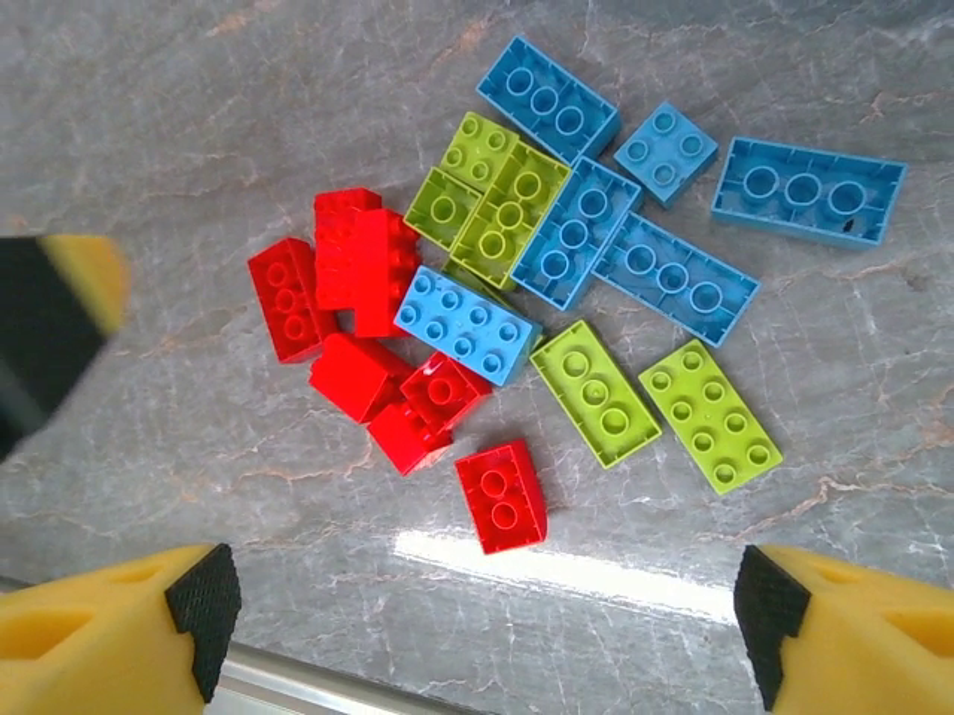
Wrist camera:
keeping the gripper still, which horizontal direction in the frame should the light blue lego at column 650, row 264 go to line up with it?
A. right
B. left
B
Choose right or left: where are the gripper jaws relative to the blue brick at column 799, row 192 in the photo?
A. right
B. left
B
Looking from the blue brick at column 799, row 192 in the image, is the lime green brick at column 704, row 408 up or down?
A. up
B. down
B
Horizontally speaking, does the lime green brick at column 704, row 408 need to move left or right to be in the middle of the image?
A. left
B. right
A
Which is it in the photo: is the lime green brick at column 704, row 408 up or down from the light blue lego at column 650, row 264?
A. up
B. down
B
